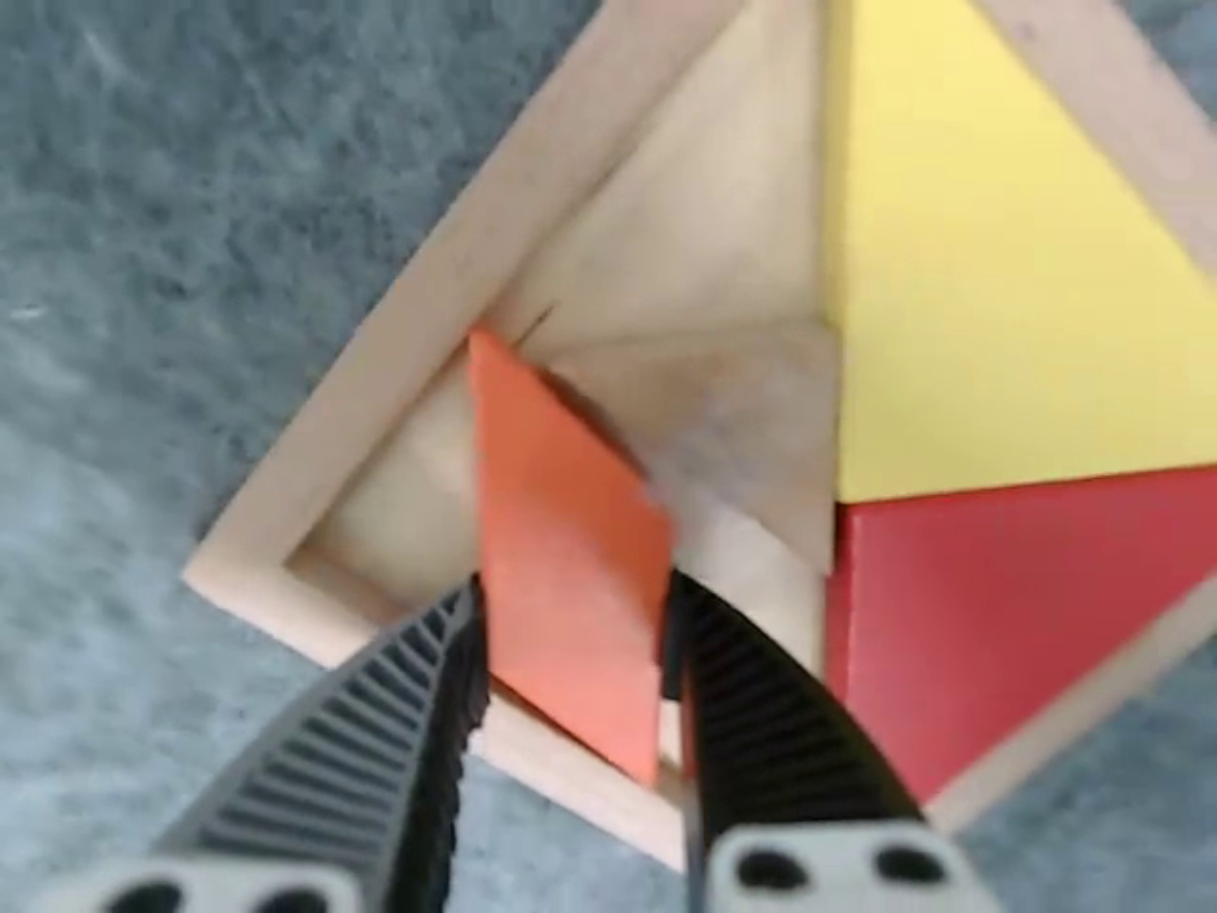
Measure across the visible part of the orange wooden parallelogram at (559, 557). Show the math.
Actual size ≈ 2.4 cm
Endpoints: (482, 562), (670, 550)
Size in pixels = √((670 − 482)² + (562 − 550)²) = 188 px
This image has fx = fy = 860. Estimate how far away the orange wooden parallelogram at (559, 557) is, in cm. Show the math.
Depth = focal length × actual size / size in pixels = 860 × 2.4 / 188 = 11.0 cm
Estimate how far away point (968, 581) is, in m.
0.12
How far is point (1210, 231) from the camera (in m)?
0.10
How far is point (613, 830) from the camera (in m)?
0.14
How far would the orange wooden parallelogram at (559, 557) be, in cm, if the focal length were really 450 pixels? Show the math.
Depth = focal length × actual size / size in pixels = 450 × 2.4 / 188 = 5.7 cm
